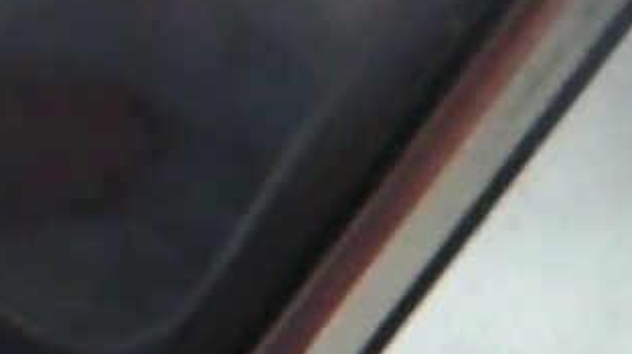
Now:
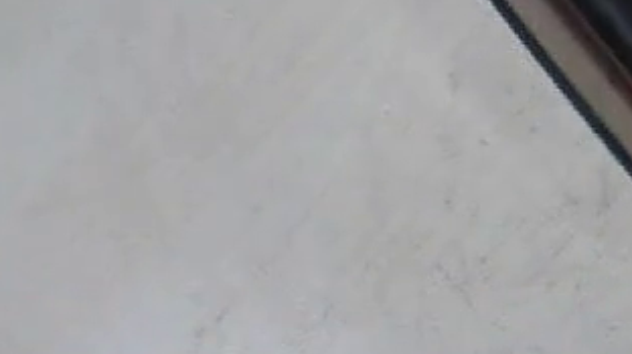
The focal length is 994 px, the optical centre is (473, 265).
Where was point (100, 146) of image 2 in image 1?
out of view
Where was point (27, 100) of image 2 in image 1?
out of view
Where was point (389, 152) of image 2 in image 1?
out of view
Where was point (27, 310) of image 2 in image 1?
out of view
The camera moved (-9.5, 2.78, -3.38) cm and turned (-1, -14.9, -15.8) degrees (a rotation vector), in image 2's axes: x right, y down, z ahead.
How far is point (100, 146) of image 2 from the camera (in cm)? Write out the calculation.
In image 1: out of view, so can't triangulate
Depth by eye ≈ 26.3 cm
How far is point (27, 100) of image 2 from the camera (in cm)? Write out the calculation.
In image 1: out of view, so can't triangulate
Depth by eye ≈ 26.6 cm
